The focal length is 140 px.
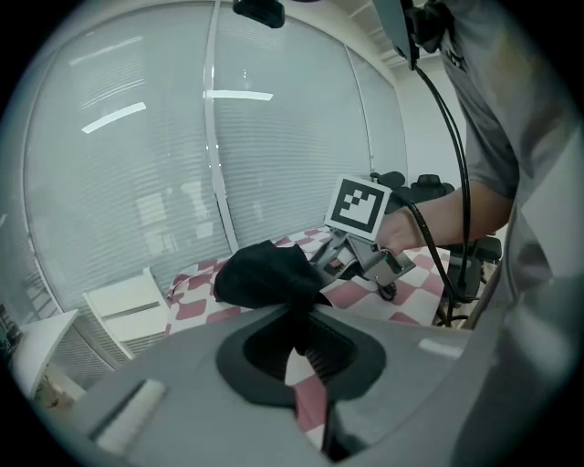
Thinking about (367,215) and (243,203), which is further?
(243,203)

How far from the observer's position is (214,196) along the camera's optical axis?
48.4cm

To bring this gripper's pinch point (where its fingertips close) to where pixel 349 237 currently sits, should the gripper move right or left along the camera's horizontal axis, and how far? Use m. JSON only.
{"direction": "right", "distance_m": 0.057}

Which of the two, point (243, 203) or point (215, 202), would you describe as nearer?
point (215, 202)

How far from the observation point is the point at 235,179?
1.697 ft

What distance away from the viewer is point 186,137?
0.37 metres

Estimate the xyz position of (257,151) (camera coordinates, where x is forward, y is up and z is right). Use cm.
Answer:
(53.3, 36.2, -15.4)

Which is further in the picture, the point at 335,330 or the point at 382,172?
the point at 382,172

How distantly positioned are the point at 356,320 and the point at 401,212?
0.551 feet

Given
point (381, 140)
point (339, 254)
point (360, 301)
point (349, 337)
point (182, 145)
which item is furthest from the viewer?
point (381, 140)

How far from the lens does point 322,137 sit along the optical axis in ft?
2.21

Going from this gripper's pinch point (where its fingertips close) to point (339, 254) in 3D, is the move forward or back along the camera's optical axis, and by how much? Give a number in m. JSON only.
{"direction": "forward", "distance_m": 0.060}

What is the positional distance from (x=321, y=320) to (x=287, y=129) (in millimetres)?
750

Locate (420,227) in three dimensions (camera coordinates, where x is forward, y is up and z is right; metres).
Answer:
(0.152, 0.011, 0.177)

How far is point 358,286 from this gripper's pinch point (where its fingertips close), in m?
0.24

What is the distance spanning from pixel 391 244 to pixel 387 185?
95.1 cm

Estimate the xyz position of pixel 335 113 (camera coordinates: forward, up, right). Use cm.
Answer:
(67.6, 76.4, 26.3)

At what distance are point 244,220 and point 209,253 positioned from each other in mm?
202

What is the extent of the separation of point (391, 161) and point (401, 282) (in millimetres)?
1384

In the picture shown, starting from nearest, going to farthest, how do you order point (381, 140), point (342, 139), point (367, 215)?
point (367, 215) < point (342, 139) < point (381, 140)

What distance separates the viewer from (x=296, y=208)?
27.15 inches

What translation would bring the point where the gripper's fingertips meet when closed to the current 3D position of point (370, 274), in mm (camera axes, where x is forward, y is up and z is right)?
(65, -1, 101)

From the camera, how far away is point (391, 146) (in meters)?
1.07

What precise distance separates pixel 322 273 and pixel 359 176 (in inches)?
37.89

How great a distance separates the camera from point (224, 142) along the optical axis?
0.46 metres

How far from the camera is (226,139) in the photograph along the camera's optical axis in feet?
1.50

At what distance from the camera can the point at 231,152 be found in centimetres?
48.1
